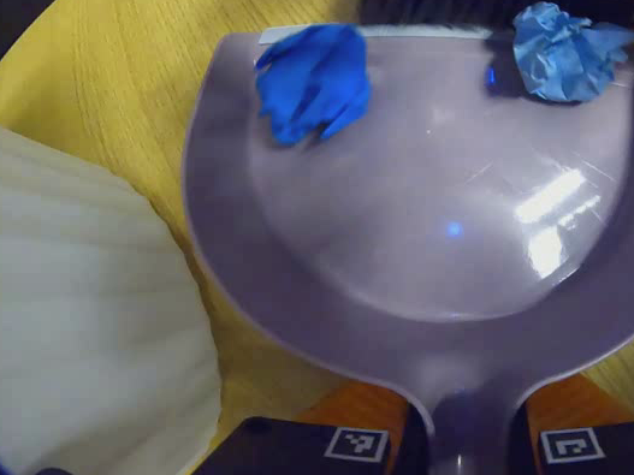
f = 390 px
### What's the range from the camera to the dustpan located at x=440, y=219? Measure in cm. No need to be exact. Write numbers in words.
fifteen centimetres

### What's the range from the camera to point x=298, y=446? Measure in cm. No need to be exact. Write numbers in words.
eight centimetres

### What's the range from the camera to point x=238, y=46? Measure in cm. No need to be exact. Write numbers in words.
sixteen centimetres

